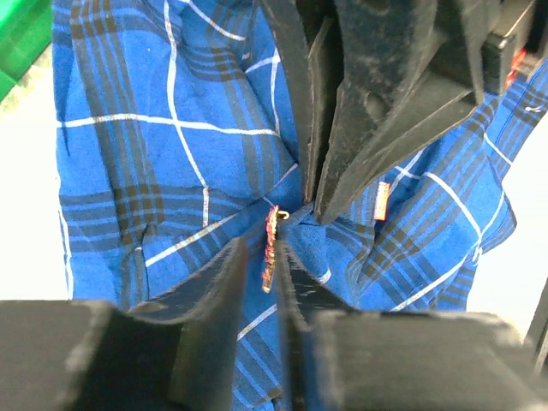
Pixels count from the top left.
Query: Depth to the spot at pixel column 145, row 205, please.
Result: Estimated at 8.5 inches.
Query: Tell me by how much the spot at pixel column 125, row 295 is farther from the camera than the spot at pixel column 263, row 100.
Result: Looks like 1.2 inches.
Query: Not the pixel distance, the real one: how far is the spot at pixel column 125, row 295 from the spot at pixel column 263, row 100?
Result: It's about 5.9 inches.
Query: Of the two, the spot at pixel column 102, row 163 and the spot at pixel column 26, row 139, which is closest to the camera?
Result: The spot at pixel column 102, row 163 is in front.
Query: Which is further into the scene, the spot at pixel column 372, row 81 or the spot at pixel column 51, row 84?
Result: The spot at pixel column 51, row 84 lies farther out.
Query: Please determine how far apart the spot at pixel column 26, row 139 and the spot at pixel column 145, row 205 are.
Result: Around 5.3 inches.
